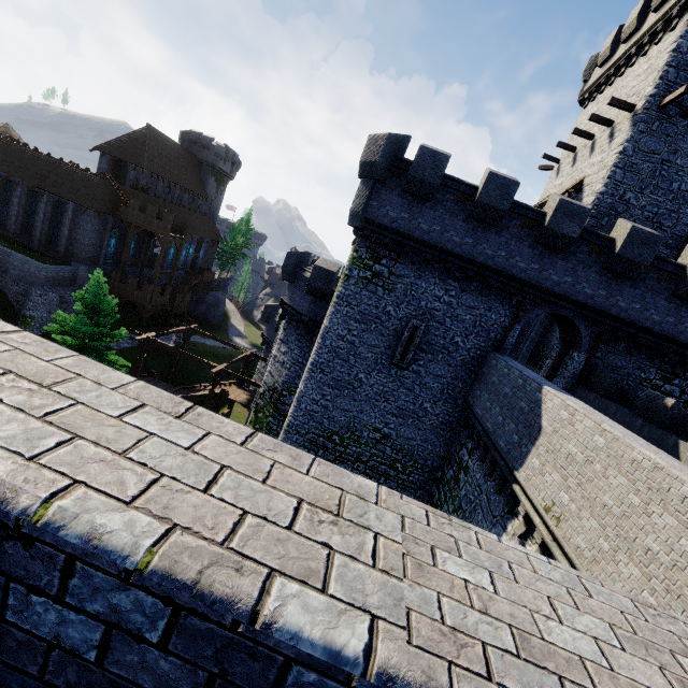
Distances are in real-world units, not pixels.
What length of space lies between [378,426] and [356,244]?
9017 mm

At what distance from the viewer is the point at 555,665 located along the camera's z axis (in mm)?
1265

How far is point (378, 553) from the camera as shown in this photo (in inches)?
57.4

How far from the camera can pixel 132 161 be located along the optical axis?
42.3m

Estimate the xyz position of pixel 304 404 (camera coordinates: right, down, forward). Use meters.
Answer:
(-2.02, 3.13, 17.75)

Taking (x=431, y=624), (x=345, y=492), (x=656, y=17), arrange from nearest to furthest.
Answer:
(x=431, y=624)
(x=345, y=492)
(x=656, y=17)

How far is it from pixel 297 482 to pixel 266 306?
114 ft

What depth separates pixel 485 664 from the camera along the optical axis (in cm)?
116

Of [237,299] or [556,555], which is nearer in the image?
[556,555]

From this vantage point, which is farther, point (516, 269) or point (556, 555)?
point (516, 269)

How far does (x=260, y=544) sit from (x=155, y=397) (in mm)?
1080

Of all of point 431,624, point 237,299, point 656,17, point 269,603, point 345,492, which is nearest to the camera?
point 269,603

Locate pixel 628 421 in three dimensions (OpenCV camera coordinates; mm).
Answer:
(9822, 2692, 11883)

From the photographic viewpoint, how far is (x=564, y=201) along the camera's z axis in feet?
45.2

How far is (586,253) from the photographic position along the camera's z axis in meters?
14.5

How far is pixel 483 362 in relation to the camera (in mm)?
16000

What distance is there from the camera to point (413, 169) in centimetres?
1427

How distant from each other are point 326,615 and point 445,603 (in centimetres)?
52

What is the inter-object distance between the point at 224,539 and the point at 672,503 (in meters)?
7.27

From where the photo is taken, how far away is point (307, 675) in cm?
105

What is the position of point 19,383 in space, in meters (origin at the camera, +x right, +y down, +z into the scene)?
(-1.51, 0.18, 1.60)

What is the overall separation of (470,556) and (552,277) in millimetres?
16031

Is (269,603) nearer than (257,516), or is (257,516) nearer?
(269,603)
